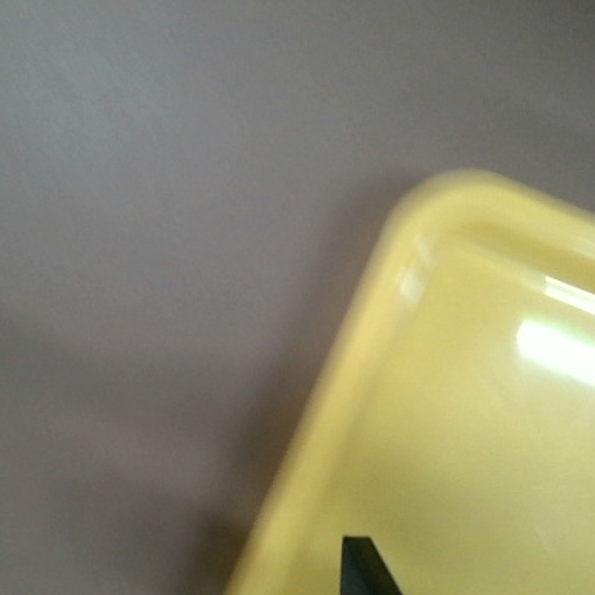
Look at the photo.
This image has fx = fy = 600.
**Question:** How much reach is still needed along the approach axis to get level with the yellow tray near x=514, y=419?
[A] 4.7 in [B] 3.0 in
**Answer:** A

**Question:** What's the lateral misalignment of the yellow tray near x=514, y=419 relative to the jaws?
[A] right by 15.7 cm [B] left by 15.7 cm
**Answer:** A

